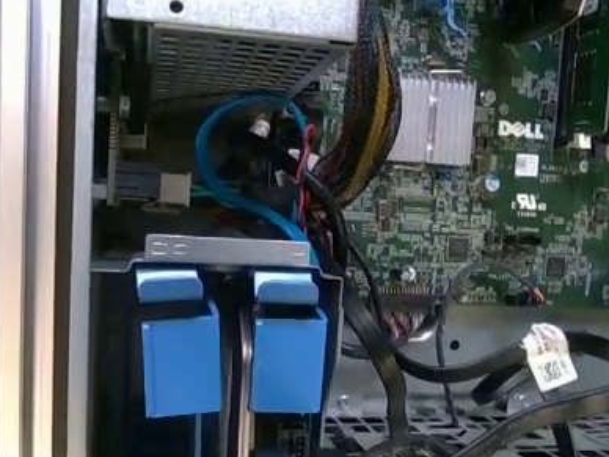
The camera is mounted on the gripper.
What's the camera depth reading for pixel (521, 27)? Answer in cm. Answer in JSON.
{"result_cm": 29.7}

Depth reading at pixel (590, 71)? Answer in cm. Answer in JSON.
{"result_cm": 32.5}

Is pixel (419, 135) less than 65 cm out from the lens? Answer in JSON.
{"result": true}

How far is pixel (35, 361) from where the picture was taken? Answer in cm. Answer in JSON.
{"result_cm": 29.9}

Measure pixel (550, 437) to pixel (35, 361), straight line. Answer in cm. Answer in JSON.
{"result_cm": 26.0}

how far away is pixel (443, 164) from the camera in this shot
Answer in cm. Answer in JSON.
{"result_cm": 31.9}

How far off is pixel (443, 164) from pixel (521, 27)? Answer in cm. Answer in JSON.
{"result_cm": 6.9}

